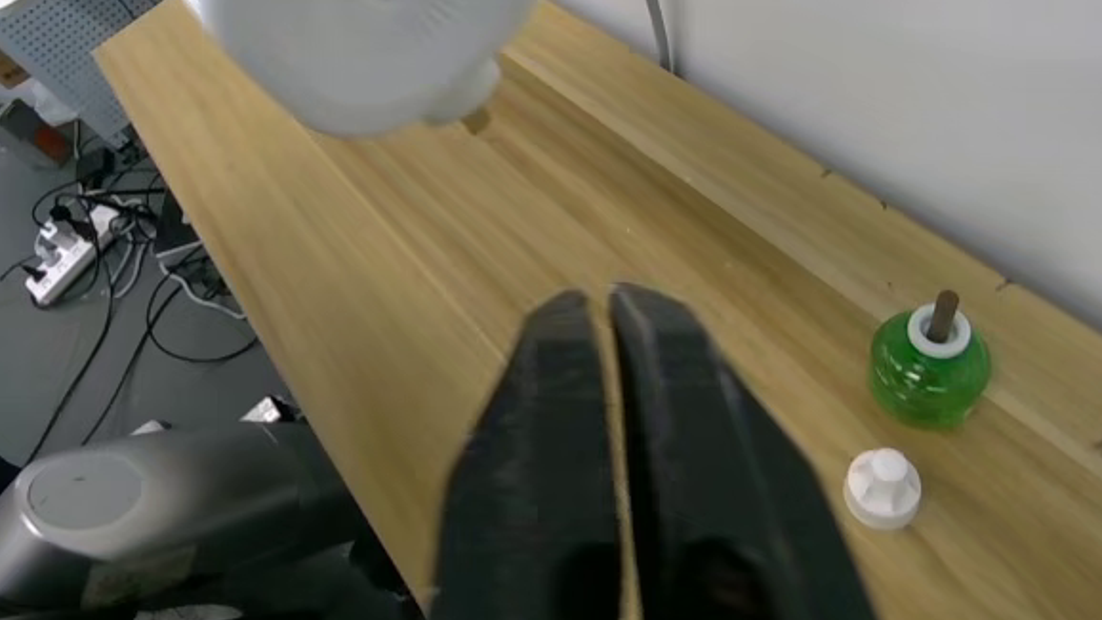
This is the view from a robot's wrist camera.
Let's figure out how wide the white cap at (881,489) is. A rough figure will do.
3 centimetres.
Say the depth of the white cap at (881,489). A rough figure will do.
27 centimetres.
